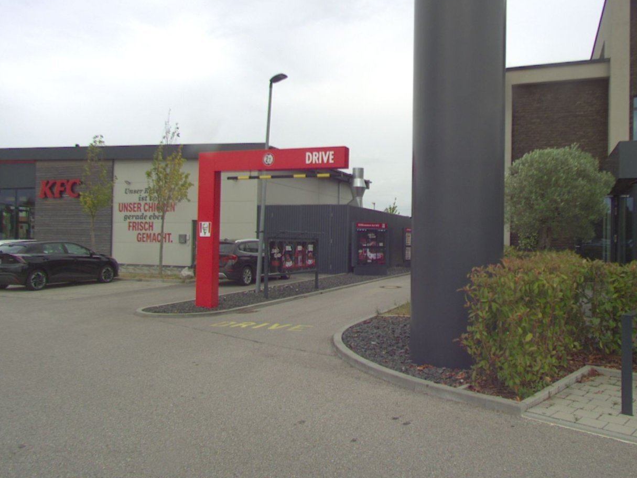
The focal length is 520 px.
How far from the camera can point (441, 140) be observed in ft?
20.9

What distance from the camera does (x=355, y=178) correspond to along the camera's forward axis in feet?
108

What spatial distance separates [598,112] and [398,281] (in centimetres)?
894

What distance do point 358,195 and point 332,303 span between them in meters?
20.9

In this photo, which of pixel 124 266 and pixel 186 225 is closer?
pixel 124 266

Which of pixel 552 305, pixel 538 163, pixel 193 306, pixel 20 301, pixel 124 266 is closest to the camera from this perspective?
pixel 552 305

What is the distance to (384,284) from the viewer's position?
18.8 metres

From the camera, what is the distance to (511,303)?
4621mm

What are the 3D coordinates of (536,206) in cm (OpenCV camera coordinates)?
(393, -57, 914)

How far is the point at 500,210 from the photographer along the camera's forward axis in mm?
6305

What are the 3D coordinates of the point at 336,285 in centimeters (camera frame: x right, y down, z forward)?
(64, 149, 1717)

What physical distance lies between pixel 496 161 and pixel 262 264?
26.4ft

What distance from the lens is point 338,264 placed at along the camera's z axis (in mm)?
22879

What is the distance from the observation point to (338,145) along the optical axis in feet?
33.0

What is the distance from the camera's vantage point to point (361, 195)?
3293 cm

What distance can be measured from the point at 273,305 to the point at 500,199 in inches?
287

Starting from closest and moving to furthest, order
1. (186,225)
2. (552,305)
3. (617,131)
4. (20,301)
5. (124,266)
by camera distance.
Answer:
1. (552,305)
2. (20,301)
3. (617,131)
4. (124,266)
5. (186,225)

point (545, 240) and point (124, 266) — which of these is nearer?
point (545, 240)

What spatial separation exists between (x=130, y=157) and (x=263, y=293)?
629 inches

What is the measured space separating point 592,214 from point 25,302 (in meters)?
13.3

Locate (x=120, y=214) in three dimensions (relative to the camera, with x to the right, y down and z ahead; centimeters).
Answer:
(-1016, -124, 2781)

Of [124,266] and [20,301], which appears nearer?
[20,301]

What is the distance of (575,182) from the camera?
9114 millimetres
